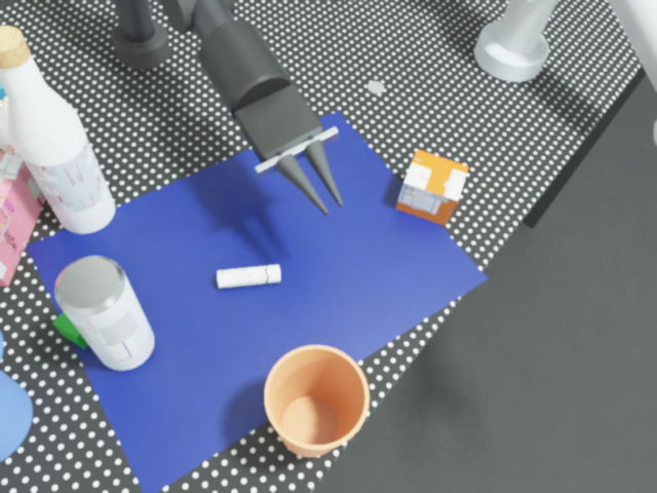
- Can you tell how far the bottle at (x=51, y=141) is from the camera in millimetres?
- Its depth is about 487 millimeters.
- closer one? the battery at (x=248, y=276) / the can at (x=105, y=311)
- The can is nearer the lens.
- What's the distance between the can at (x=105, y=311) and the battery at (x=248, y=276) in millimetres?
- Straight line: 176 millimeters.
- Given 1000 millimeters, is the spot at pixel (x=152, y=306) nearer the camera than that? Return a boolean.
- True
